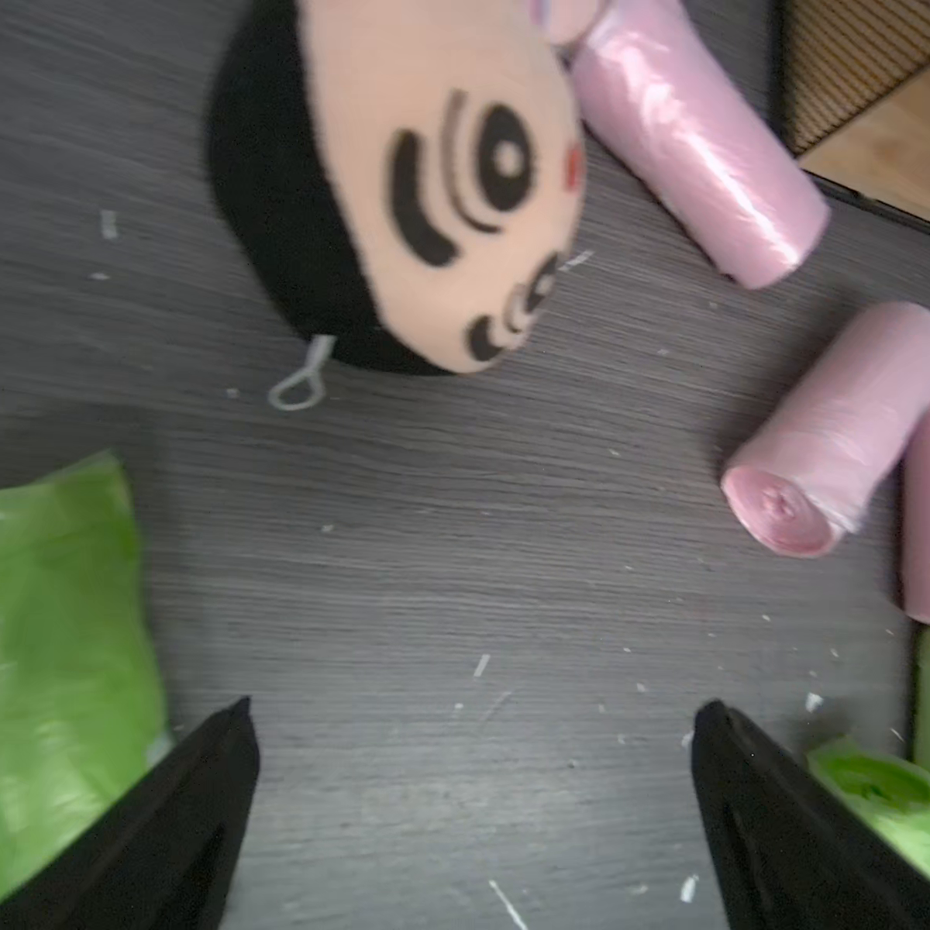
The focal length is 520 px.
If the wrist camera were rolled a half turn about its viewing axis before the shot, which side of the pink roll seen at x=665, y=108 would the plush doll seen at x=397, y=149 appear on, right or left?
right
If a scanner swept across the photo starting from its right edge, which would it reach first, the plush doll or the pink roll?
the pink roll
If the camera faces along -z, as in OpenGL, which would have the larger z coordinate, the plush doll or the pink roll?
the plush doll
